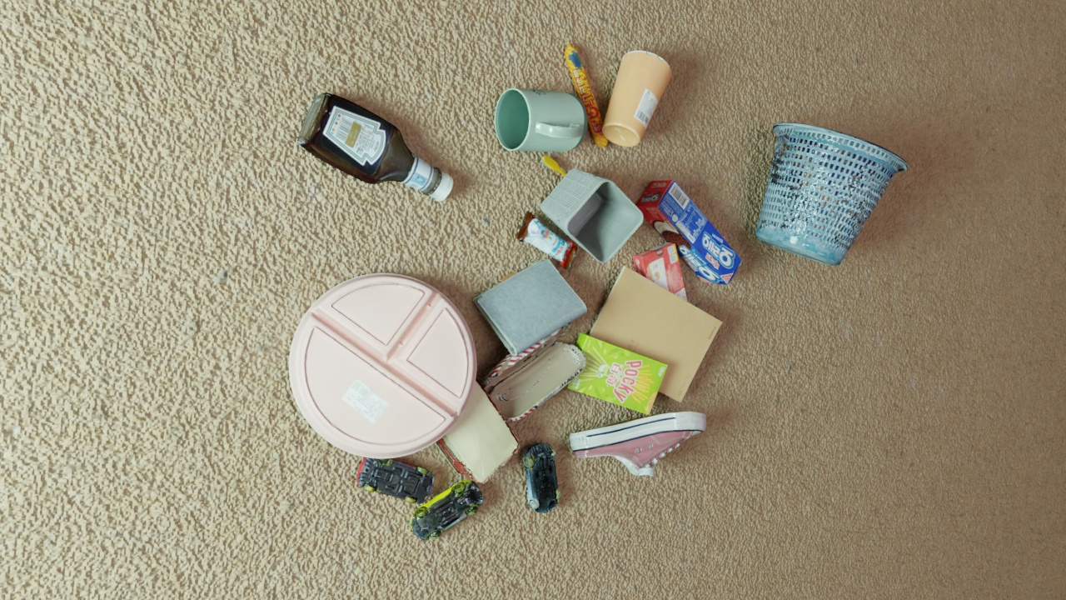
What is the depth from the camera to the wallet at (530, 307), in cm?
106.5
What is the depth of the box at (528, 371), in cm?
107.8
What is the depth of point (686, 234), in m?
1.203
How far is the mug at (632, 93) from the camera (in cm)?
112.0
